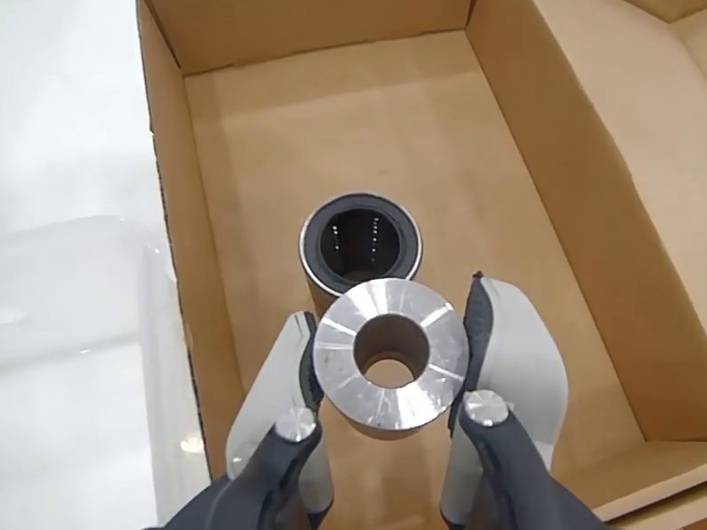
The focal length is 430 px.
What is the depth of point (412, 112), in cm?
28.0
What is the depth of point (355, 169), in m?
0.264
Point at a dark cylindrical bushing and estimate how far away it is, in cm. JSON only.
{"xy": [357, 247], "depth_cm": 20.0}
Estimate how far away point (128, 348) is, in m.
0.225
